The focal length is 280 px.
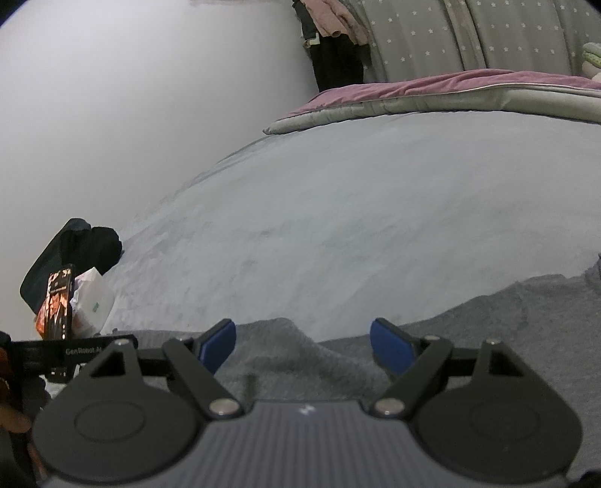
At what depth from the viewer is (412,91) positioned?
722 millimetres

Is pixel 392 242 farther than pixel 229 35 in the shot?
No

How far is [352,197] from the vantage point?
362 mm

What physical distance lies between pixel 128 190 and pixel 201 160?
0.50m

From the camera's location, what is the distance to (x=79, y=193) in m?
1.07

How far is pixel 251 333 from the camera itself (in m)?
0.20

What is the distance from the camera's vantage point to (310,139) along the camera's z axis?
812 mm

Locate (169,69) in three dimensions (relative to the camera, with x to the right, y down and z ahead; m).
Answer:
(-0.842, -1.169, 1.282)

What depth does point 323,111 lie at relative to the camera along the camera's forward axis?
38.61 inches

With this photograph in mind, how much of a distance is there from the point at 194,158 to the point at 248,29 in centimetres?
116.9

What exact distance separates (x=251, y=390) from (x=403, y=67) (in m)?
2.39

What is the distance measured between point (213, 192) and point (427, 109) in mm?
676

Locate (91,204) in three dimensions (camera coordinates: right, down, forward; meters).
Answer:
(-1.139, -0.281, 1.139)

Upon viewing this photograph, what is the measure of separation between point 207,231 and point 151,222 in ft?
1.07

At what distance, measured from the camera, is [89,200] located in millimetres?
1130

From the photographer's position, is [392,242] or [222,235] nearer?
[392,242]

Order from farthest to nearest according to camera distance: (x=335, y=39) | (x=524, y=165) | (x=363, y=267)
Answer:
(x=335, y=39), (x=524, y=165), (x=363, y=267)

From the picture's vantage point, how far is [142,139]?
1.28m

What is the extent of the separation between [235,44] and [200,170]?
101.9 cm

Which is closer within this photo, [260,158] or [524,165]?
[524,165]

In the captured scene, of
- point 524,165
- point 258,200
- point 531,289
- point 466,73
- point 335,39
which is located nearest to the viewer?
point 531,289

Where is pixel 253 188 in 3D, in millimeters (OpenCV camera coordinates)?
(-107, -140, 548)

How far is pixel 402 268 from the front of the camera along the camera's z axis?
0.22 meters
